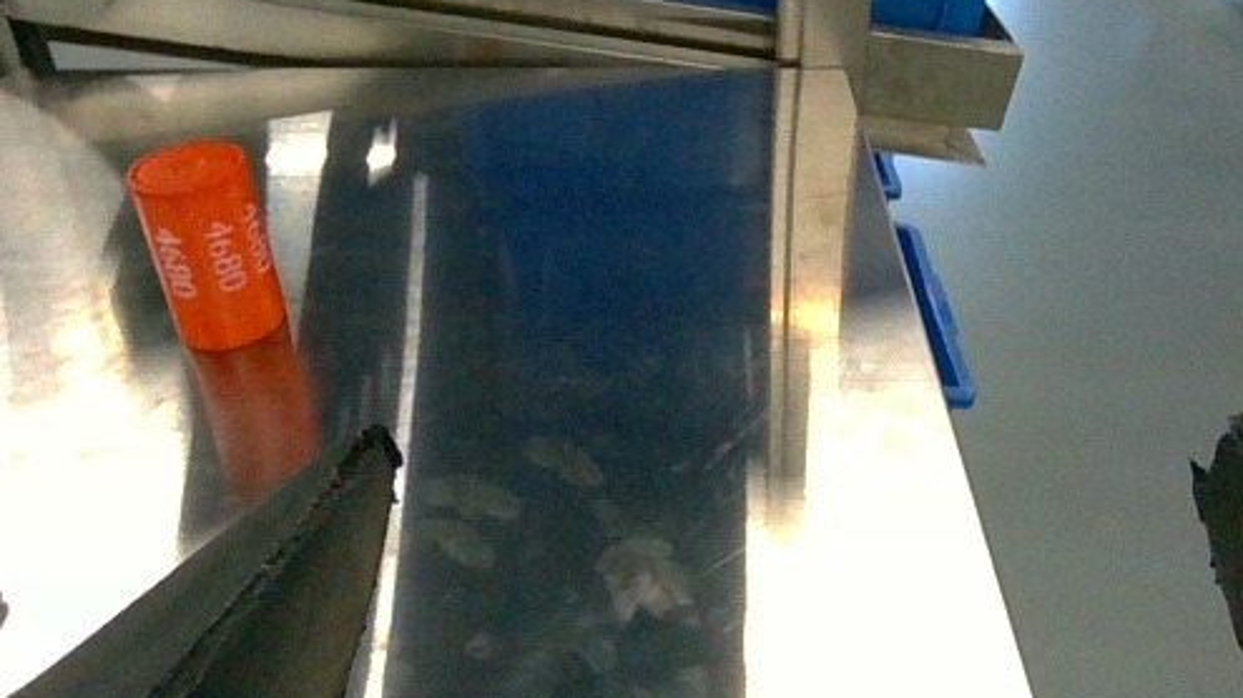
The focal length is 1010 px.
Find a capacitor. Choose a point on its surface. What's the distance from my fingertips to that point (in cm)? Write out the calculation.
Where the fingertips would meet: pixel (790, 456), depth: about 10.1 cm
Capacitor: pixel (209, 247), depth: about 42.1 cm
Forward = object depth - fingertip depth = 42.1 - 10.1 = 32.0 cm
Right of the fingertips: about -21.5 cm
Down from the fingertips: about -1.5 cm
Total distance = sqrt(forward^2 + right^2 + down^2) = sqrt(32.0^2 + (-21.5)^2 + (-1.5)^2) = 38.6 cm
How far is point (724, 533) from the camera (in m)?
0.36
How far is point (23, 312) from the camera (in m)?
0.47
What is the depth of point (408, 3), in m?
0.77
